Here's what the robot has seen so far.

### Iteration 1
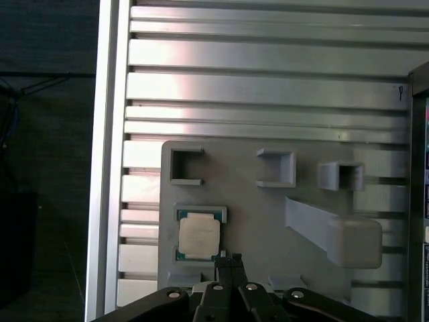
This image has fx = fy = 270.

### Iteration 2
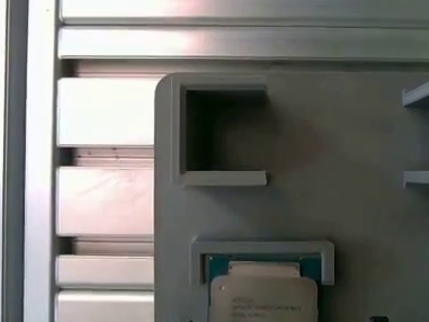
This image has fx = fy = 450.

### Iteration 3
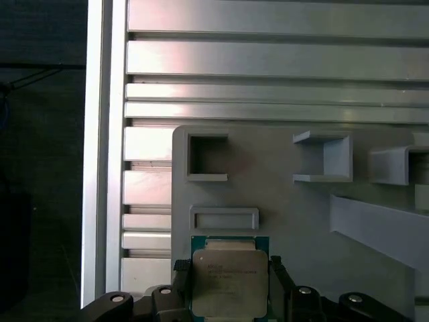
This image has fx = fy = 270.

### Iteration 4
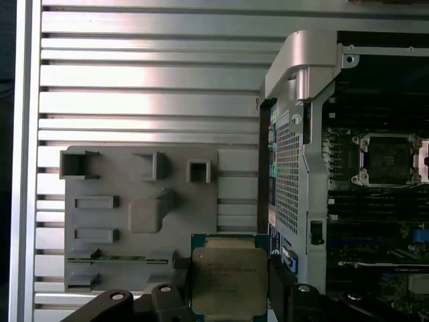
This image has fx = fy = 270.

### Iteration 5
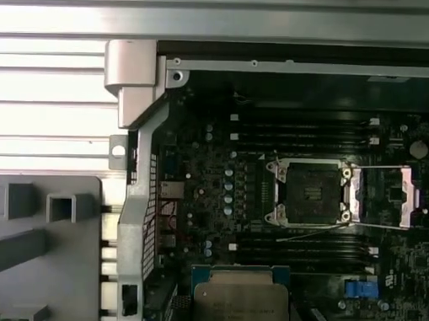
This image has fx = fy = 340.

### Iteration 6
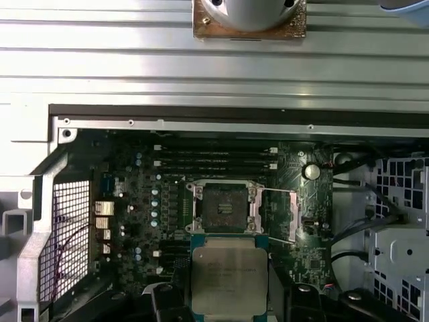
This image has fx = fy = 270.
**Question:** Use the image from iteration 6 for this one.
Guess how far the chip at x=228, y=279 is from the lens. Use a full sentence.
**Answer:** From where the picture was taken, the chip at x=228, y=279 is about 149 mm away.

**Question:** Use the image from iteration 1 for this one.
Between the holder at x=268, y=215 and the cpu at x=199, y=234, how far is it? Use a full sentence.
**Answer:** The estimated distance from the holder at x=268, y=215 to the cpu at x=199, y=234 is 80 mm.

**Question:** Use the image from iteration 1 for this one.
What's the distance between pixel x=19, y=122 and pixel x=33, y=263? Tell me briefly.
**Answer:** Straight-line distance, pixel x=19, y=122 to pixel x=33, y=263: 624 mm.

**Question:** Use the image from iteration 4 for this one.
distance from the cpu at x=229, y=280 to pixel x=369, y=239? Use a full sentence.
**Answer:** The distance of the cpu at x=229, y=280 from pixel x=369, y=239 is about 301 mm.

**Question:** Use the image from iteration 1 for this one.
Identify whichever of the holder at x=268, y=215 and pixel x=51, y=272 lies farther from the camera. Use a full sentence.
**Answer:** Of the holder at x=268, y=215 and pixel x=51, y=272, the one farther from the camera is pixel x=51, y=272.

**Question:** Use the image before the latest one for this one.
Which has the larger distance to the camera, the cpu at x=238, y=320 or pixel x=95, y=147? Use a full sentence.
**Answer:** Comparing how far the cpu at x=238, y=320 and pixel x=95, y=147 are from the camera, the farther is pixel x=95, y=147.

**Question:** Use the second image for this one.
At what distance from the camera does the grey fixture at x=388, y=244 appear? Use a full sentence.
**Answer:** The depth of the grey fixture at x=388, y=244 is 187 mm.

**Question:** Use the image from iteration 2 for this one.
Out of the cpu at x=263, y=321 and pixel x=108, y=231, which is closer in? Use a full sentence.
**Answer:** Between the cpu at x=263, y=321 and pixel x=108, y=231, the one closer to the camera is the cpu at x=263, y=321.

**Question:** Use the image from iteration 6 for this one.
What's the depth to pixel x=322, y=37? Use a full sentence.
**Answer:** Pixel x=322, y=37 sits 377 mm from the camera.

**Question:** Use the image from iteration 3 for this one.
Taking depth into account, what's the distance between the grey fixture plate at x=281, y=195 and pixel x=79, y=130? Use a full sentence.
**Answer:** Measured in 3D, the distance from the grey fixture plate at x=281, y=195 to pixel x=79, y=130 is 1080 mm.

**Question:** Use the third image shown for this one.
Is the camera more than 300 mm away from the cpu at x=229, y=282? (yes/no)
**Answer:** no

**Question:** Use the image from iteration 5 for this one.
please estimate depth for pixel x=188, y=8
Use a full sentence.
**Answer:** The distance between the lens and pixel x=188, y=8 is 398 mm.

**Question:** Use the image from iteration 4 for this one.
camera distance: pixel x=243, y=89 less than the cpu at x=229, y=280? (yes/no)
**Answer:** no

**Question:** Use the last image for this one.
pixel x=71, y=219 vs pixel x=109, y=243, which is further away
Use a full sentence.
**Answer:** Of pixel x=71, y=219 and pixel x=109, y=243, the more remote from the camera is pixel x=109, y=243.

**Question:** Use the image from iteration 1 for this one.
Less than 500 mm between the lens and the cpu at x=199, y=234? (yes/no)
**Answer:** yes

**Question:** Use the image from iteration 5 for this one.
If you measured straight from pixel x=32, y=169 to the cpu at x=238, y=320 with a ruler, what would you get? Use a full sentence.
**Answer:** The distance from pixel x=32, y=169 to the cpu at x=238, y=320 is 335 mm.

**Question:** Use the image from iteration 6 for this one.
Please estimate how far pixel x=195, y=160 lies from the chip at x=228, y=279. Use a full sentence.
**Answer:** The 3D distance between pixel x=195, y=160 and the chip at x=228, y=279 comes to 215 mm.

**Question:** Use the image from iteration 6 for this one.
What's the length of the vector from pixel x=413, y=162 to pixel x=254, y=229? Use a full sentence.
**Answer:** The straight-line distance between pixel x=413, y=162 and pixel x=254, y=229 is 197 mm.

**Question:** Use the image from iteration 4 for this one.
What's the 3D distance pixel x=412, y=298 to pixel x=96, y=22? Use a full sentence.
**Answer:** The distance of pixel x=412, y=298 from pixel x=96, y=22 is about 602 mm.

